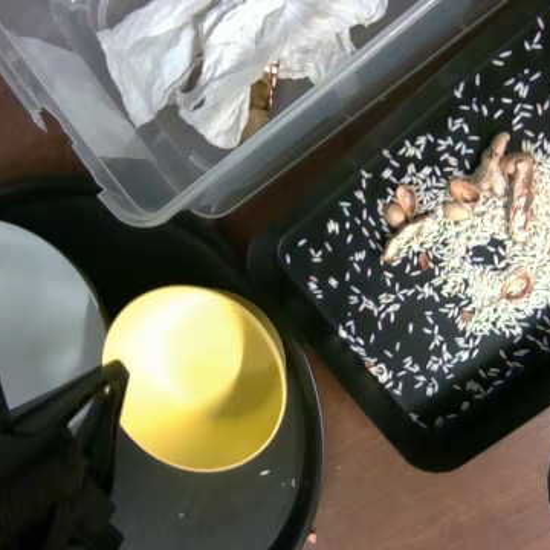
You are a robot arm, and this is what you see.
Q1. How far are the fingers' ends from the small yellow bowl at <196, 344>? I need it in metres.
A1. approx. 0.265 metres

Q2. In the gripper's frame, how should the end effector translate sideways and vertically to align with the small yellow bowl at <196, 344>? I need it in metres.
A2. left: 0.082 metres, down: 0.118 metres

